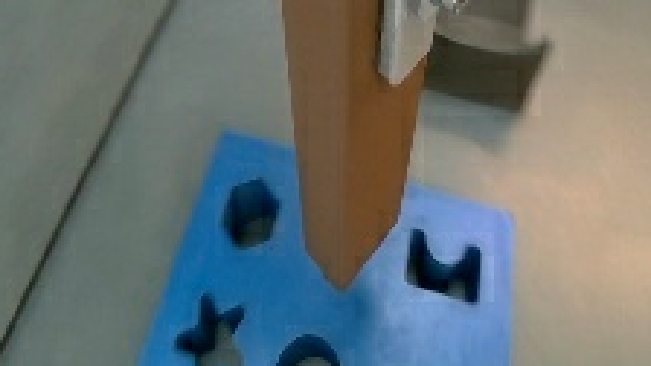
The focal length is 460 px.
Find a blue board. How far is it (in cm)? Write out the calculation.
Pixel: (419, 344)
Endpoints: (162, 310), (511, 319)
Size in the image = sqrt((511 - 162)**2 + (319 - 310)**2) = 349 px
Actual size ~ 23.1 cm
Distance from the camera = focal length * actual size / size in the image = 460 * 23.1 / 349 = 30.4 cm
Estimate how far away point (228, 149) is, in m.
0.353
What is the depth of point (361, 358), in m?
0.289
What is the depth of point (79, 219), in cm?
38.1
